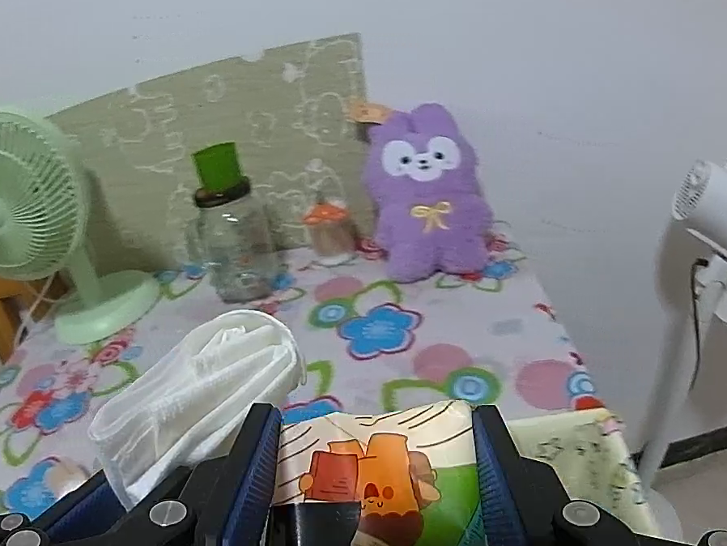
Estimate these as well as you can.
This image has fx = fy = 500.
the purple plush bunny width, estimated:
12 centimeters
true distance the white cloth located at (182, 415) to the purple plush bunny located at (420, 169):
47 centimeters
